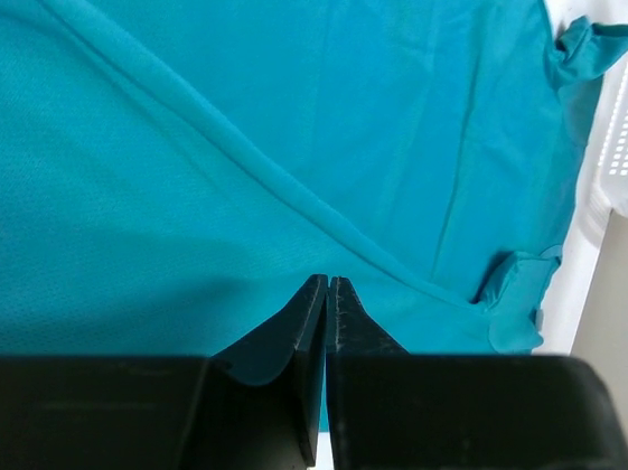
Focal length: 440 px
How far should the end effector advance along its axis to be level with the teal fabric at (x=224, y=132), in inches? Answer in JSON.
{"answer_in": 1.7}

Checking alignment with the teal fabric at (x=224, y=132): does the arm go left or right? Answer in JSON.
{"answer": "left"}

